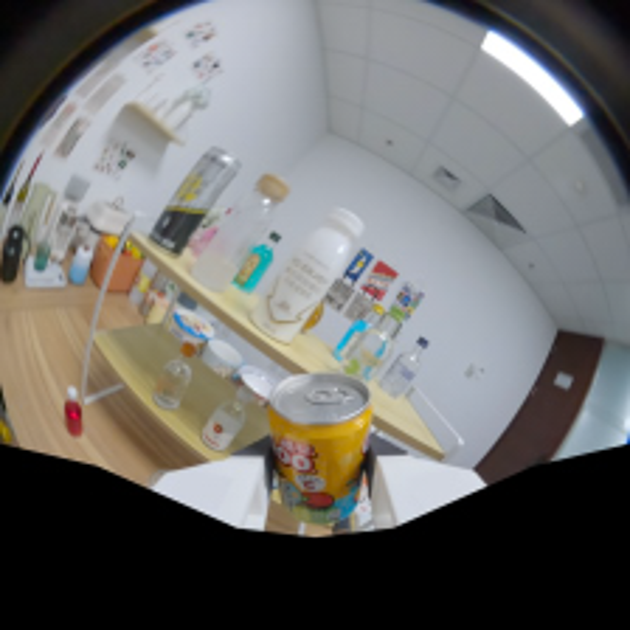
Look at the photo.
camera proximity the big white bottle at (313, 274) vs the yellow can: yellow can
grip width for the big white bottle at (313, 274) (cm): 4.4
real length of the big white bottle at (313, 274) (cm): 14.3
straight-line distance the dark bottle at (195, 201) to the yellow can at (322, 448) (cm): 28.0
